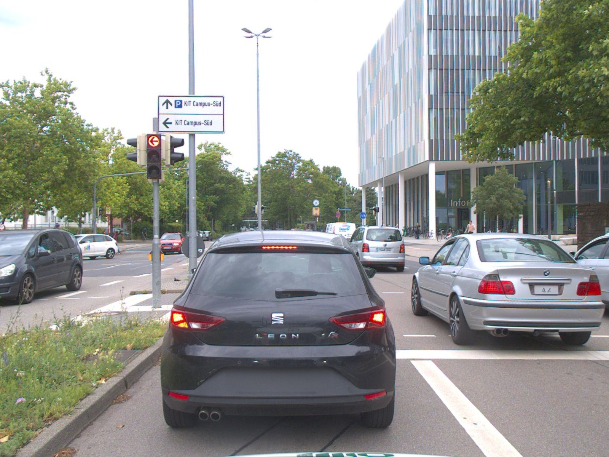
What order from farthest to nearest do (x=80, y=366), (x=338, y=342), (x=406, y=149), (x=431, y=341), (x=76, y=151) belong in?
1. (x=406, y=149)
2. (x=76, y=151)
3. (x=431, y=341)
4. (x=80, y=366)
5. (x=338, y=342)

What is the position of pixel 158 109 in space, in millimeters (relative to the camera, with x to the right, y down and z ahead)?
(-3792, -2930, 15957)

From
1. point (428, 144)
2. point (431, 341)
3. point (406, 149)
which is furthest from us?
point (406, 149)

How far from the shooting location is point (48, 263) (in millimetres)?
15003

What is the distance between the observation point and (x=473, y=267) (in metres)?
8.27

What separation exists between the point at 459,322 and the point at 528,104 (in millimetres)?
15045

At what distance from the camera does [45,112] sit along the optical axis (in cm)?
4429

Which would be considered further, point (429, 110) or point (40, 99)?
point (429, 110)

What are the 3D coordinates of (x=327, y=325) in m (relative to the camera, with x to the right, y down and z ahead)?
(0.16, 0.61, 4.08)

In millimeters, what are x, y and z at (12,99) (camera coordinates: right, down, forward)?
(-20771, -8738, 43944)

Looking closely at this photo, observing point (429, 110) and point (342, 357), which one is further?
point (429, 110)

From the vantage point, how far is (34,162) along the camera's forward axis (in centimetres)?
4203

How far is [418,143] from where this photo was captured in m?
68.7

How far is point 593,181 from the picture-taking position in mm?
63861

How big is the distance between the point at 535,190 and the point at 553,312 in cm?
6738

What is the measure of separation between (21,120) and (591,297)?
45057mm

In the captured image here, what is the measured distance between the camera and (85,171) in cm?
4768

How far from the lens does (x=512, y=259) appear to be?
7.29 metres

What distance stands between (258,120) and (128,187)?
25.8m

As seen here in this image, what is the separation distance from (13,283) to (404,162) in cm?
6522

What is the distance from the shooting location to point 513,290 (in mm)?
6747

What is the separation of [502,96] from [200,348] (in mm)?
19910

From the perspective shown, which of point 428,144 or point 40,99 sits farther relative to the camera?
point 428,144
